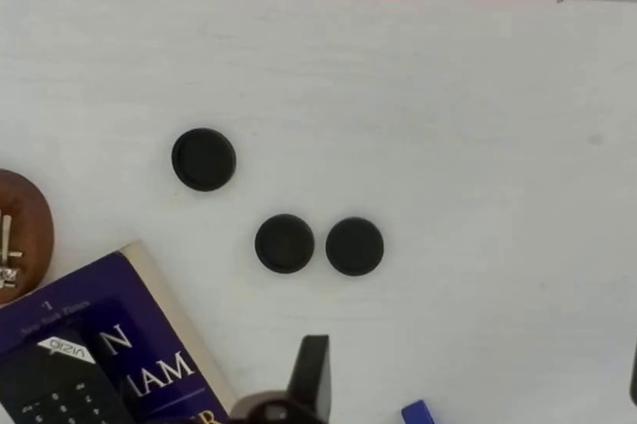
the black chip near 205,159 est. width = 0.032 m.
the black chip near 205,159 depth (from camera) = 0.293 m.
